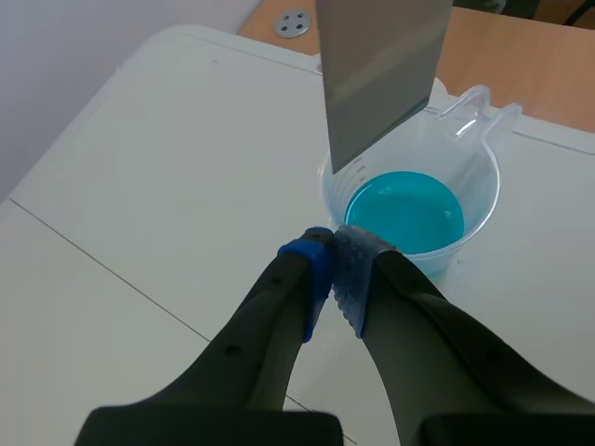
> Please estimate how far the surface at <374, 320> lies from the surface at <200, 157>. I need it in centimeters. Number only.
27.8
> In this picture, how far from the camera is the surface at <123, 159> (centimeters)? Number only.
35.5
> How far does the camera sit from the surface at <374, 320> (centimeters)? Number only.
9.6
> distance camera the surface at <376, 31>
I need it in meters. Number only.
0.110
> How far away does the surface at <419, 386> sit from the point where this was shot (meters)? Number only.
0.075
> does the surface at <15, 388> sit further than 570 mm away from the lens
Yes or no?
No.
